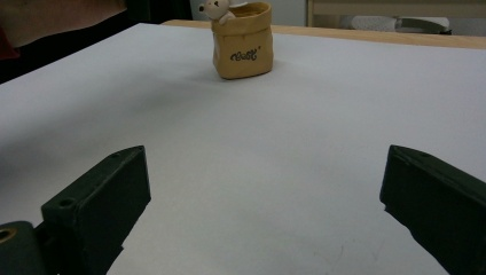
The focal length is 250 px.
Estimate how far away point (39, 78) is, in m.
0.440
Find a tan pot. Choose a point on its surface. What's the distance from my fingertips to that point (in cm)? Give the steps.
Where the fingertips would meet: pixel (262, 156), depth ≈ 11.2 cm
Tan pot: pixel (243, 39), depth ≈ 29.2 cm
Ahead = object depth - fingertip depth = 29.2 - 11.2 = 18.0 cm
Right of the fingertips ≈ -0.7 cm
Down from the fingertips ≈ -12.4 cm
Straight-line distance = √(ahead² + right² + down²) = √(18.0² + (-0.7)² + (-12.4)²) = 21.9 cm
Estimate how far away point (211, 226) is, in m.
0.175
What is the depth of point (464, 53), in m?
0.293
